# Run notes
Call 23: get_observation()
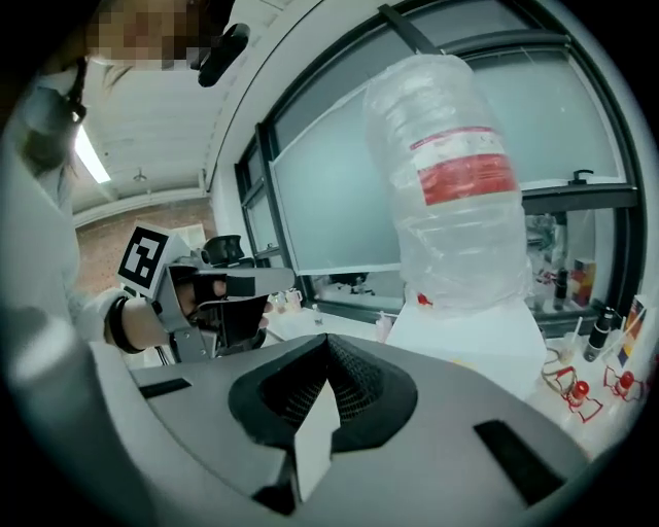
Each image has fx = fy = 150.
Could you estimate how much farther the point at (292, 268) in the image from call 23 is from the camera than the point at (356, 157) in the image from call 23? 77.7 cm
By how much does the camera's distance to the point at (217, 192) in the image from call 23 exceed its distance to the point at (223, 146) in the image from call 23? 55.9 cm
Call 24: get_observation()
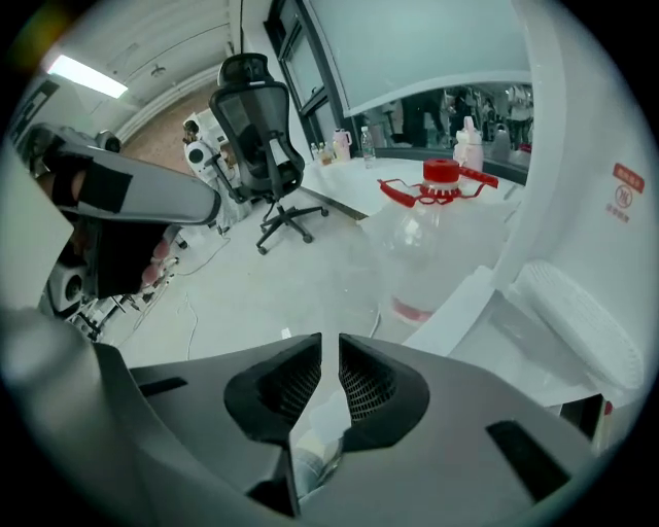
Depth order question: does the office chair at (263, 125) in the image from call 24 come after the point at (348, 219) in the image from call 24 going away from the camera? no
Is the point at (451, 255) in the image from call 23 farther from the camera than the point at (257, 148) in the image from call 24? no
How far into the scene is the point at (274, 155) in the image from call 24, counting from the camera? 79.7 cm
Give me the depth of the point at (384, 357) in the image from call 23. 7.4 cm
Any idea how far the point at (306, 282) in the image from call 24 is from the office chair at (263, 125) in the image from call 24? 93.0 cm
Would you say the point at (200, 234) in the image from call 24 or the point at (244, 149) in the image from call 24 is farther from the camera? the point at (200, 234) in the image from call 24
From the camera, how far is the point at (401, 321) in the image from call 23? 30.7 cm
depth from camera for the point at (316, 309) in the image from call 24 67.8 cm
